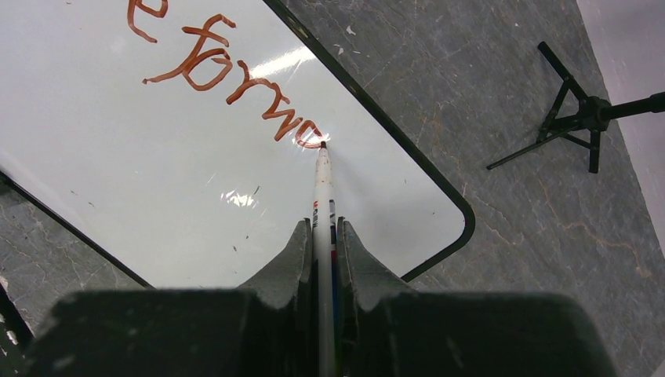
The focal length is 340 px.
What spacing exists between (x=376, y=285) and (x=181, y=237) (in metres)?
0.184

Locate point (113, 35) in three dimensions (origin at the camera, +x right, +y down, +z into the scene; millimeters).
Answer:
(-112, -79, 172)

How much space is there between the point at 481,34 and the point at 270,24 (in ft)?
1.118

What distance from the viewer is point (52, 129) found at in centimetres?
20.3

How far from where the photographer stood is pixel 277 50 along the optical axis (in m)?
0.162

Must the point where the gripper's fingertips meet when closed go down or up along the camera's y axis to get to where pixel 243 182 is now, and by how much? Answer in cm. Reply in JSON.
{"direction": "up", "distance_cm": 2.1}

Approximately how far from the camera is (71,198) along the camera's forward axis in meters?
0.224

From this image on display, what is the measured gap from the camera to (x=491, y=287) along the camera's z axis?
1.300 feet

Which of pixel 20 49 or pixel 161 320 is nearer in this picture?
pixel 161 320

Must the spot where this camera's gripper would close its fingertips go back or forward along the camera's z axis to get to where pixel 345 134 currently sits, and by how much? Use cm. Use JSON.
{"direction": "forward", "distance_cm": 2.6}

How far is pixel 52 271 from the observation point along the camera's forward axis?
0.829 ft

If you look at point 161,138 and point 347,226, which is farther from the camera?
point 161,138

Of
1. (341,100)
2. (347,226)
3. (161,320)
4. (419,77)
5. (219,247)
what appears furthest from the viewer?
(419,77)

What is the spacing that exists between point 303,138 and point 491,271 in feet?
1.054

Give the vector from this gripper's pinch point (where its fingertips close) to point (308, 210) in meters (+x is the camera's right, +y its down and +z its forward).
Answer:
(-0.012, -0.005, 0.052)

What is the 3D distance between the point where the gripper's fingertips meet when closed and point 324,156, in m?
0.044

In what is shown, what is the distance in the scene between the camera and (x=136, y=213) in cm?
22.1

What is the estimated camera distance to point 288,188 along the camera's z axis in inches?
7.72

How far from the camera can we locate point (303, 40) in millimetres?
158

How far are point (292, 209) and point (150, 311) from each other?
171 millimetres

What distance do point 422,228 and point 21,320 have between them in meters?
0.293

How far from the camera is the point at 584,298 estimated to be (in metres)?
0.450

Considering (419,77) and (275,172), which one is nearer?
(275,172)

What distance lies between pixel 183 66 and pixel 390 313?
0.180 metres

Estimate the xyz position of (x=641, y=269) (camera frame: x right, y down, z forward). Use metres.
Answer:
(0.455, 0.116, 0.493)

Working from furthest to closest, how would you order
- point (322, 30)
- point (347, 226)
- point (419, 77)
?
point (419, 77) > point (322, 30) > point (347, 226)

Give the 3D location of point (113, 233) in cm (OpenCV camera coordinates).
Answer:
(-15.0, 3.0, 23.2)
